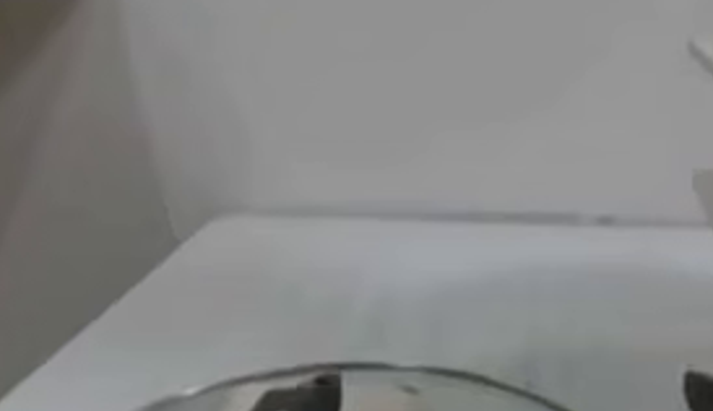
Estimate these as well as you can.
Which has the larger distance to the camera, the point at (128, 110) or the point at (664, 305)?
the point at (128, 110)
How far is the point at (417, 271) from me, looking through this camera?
roughly 24.1 in
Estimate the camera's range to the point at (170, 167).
roughly 29.7 in
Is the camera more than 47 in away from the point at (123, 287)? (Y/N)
N
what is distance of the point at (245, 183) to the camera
roughly 29.3 in
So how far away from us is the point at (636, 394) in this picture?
roughly 17.3 in
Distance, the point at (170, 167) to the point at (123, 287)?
roughly 4.9 in
